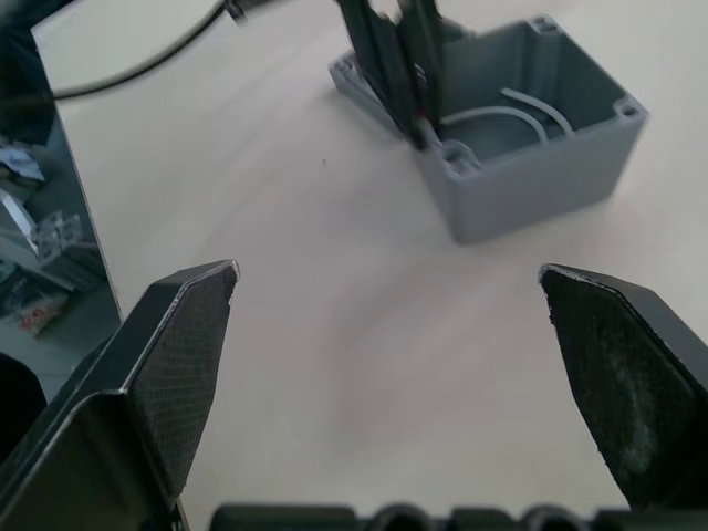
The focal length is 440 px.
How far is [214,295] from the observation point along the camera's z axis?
8.9 cm

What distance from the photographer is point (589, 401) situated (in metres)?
0.081

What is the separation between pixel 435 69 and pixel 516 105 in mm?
74

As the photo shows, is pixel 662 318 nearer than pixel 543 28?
Yes

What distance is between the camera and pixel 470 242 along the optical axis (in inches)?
7.56

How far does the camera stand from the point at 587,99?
18.5 cm

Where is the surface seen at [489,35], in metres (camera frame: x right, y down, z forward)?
(0.063, -0.108, 0.204)

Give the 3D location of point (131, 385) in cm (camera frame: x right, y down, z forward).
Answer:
(-3.0, 1.7, 5.7)

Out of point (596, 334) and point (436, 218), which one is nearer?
point (596, 334)

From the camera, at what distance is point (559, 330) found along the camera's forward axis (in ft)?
0.314

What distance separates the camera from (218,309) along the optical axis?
0.299ft

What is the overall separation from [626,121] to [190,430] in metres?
0.170

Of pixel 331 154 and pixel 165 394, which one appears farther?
pixel 331 154

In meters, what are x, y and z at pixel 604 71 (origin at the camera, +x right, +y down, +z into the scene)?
(0.099, -0.077, 0.172)

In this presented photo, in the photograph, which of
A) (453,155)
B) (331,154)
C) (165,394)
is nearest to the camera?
(165,394)

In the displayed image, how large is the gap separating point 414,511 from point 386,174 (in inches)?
7.96

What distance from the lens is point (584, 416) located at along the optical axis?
0.272 feet

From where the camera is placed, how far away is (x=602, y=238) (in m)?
0.181

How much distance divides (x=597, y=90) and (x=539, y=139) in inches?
1.38

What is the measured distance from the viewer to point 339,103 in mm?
282

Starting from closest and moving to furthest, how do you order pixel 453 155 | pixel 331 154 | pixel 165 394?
pixel 165 394
pixel 453 155
pixel 331 154

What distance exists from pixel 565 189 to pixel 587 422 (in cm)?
11.8

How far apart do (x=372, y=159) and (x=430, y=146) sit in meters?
0.076
